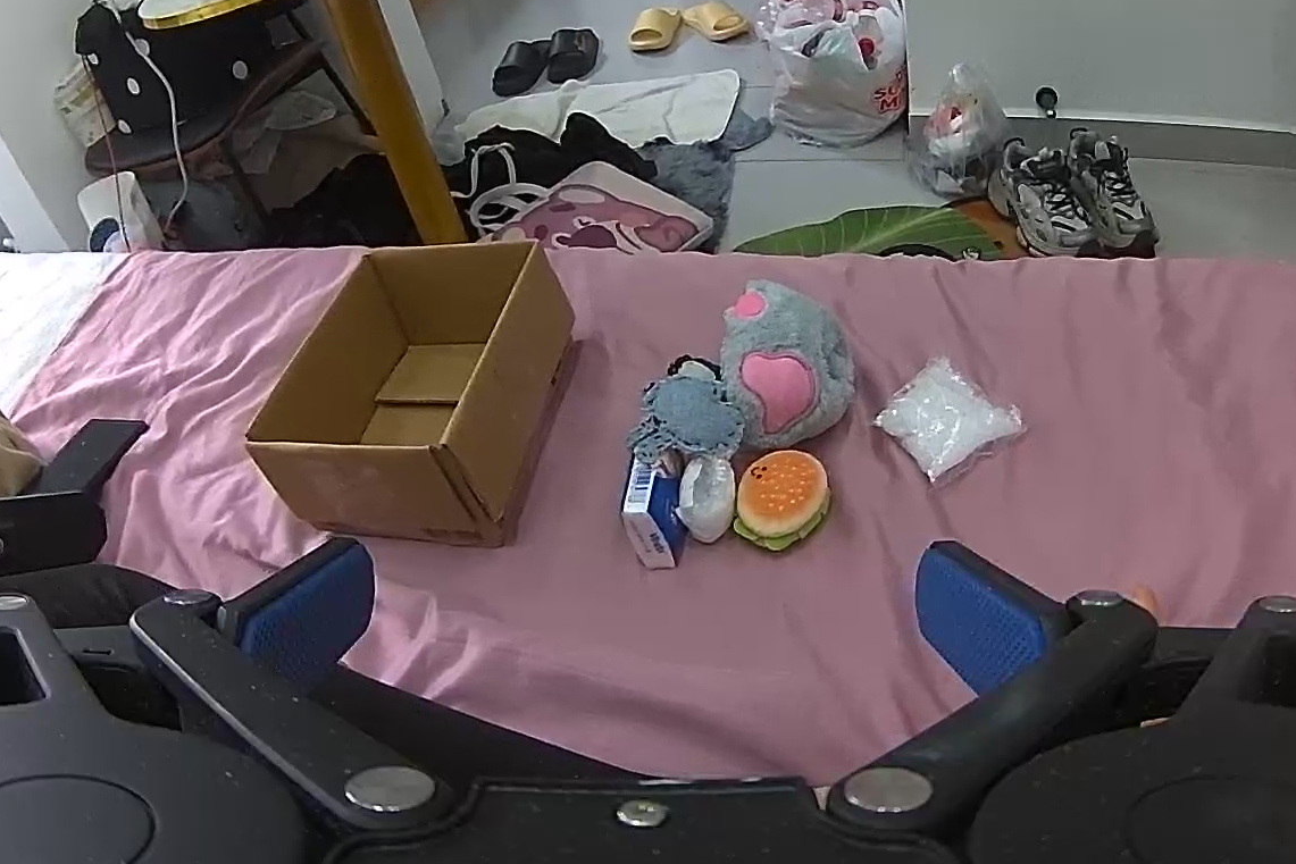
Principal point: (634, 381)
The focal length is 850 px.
Input: How many cm is the small white pouch from the camera along each axis? The axes are x right, y up, z backward; give signed x, y, z.
Output: 3.6, -8.5, -46.4
Input: I need the 3D location of the blue-and-white packet in the camera's coordinate frame (x right, y up, z backward). What is it in cm?
Output: 0.3, -8.8, -44.7
Input: Tell me the x, y and z of the squishy hamburger toy as seen from the camera, in cm, with x right, y up, z backward.
Output: 7.7, -8.5, -46.0
